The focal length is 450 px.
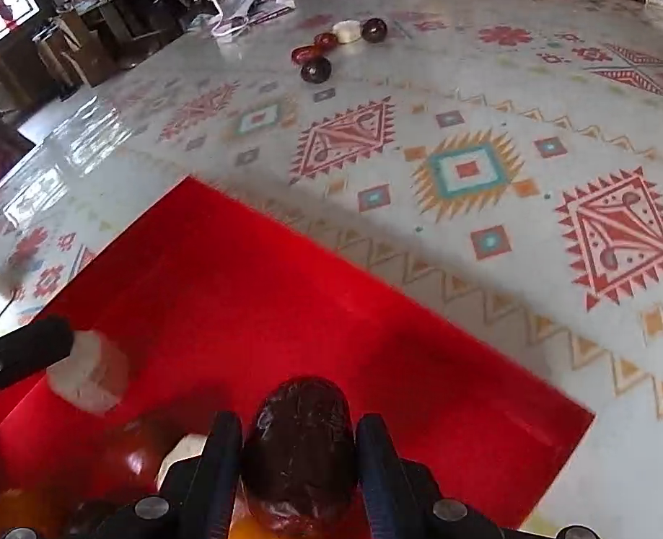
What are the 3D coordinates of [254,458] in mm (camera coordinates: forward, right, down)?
(102, -19, 47)

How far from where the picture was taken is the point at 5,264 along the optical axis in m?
0.335

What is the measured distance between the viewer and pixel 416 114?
0.290m

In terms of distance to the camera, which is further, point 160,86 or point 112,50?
point 112,50

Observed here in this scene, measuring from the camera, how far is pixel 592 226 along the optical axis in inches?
7.55

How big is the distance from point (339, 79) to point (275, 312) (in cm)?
23.9

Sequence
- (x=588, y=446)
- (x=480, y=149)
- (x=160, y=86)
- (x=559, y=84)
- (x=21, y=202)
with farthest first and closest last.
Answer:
(x=160, y=86) > (x=21, y=202) > (x=559, y=84) > (x=480, y=149) > (x=588, y=446)

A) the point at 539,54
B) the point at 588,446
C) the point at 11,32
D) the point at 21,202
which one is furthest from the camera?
the point at 11,32

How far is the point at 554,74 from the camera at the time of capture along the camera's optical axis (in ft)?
0.946

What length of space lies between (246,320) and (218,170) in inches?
5.75

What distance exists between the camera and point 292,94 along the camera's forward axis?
0.357m

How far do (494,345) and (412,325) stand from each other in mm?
40

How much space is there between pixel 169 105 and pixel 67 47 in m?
4.220

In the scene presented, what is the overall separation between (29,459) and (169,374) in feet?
0.331

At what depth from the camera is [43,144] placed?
527 mm

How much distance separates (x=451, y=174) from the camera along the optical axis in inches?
9.45

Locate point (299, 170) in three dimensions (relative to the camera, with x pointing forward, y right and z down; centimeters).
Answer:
(27.8, -2.0, -6.3)

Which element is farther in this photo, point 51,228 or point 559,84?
point 51,228

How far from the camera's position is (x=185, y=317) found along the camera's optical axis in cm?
21.7

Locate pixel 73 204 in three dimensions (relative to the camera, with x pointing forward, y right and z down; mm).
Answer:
(356, -235, -65)

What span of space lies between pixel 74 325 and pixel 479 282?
0.218 m

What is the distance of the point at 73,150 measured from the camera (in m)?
0.455
